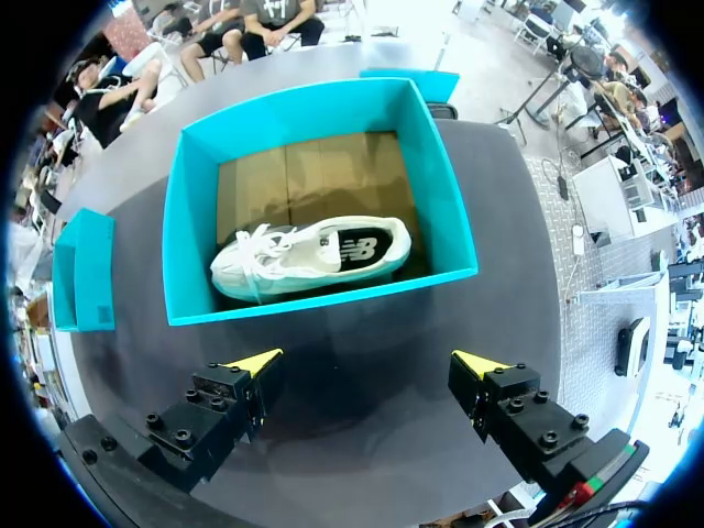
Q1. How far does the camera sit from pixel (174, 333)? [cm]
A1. 32.6 centimeters.

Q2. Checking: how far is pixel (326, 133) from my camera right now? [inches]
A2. I'd say 14.3 inches.

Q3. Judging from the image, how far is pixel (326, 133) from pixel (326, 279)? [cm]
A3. Close to 28.2 centimeters.

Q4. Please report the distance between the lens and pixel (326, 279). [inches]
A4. About 10.2 inches.

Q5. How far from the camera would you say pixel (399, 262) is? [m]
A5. I'd estimate 0.265 meters.

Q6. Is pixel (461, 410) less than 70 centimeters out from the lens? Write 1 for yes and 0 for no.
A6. 1

